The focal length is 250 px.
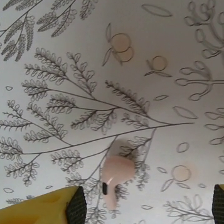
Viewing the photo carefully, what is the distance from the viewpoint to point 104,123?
127mm

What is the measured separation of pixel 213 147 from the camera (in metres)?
0.110

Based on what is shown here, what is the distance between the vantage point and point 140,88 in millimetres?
115

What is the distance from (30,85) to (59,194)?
0.070 metres

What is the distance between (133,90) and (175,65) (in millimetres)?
23

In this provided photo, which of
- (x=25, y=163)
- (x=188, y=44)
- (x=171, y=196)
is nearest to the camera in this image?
(x=188, y=44)

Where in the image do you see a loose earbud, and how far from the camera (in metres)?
(115,176), 0.119 metres

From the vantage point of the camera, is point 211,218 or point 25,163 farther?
point 25,163

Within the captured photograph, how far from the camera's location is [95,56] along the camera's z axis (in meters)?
0.120

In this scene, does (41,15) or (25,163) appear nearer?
(41,15)

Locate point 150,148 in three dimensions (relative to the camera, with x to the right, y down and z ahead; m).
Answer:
(0.019, 0.018, 0.121)

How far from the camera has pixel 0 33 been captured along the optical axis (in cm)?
13.5

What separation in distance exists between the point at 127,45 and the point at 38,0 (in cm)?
5.0

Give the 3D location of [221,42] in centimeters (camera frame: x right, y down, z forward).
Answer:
(4.6, -3.0, 9.8)

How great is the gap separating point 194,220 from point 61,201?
0.250 ft

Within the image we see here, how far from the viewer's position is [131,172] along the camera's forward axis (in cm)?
12.1

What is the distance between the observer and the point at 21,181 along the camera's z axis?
156 mm

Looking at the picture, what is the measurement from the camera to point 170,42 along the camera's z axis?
0.345ft
